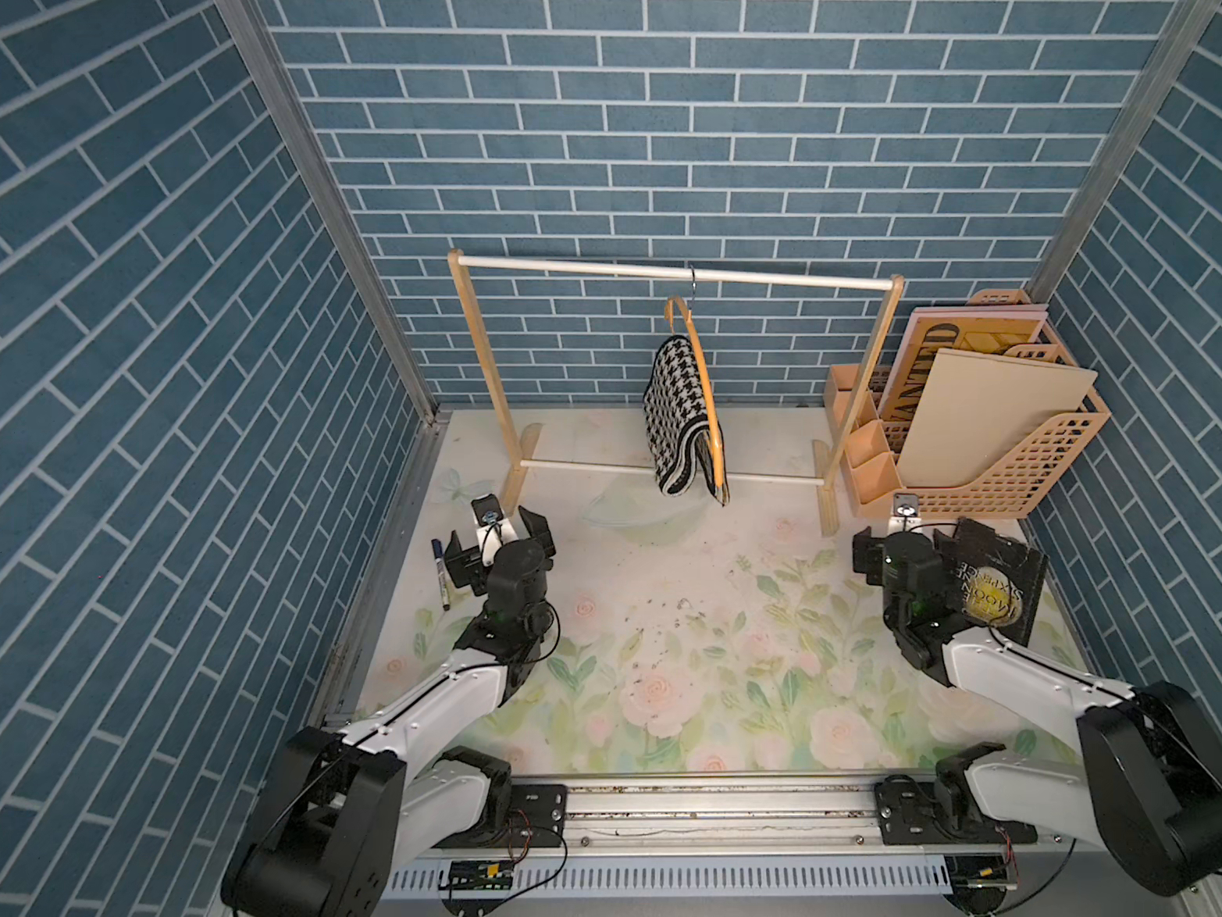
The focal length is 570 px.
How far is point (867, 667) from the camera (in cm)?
88.3
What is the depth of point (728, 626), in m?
0.924
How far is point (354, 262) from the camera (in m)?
0.979
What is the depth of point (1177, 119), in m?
0.770
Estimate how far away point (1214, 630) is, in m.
0.714
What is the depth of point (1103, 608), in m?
0.906
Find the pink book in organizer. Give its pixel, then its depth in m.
(929, 330), 0.973 m
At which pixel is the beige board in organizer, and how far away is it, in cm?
(978, 401), 92.8 cm
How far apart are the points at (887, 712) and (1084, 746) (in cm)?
41.8
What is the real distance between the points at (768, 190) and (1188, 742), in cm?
83.5
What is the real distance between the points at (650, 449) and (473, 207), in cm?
48.8
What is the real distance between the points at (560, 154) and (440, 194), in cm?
21.1
